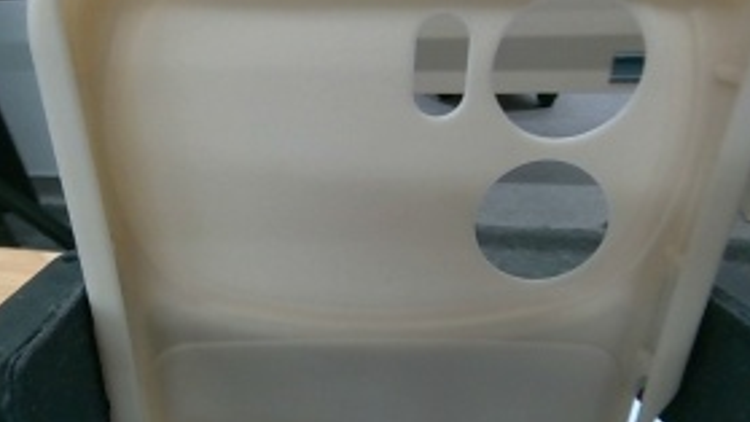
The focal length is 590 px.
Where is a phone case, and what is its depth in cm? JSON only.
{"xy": [401, 283], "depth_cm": 7.4}
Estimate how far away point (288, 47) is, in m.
0.063
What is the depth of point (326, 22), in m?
0.062
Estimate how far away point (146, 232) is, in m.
0.071
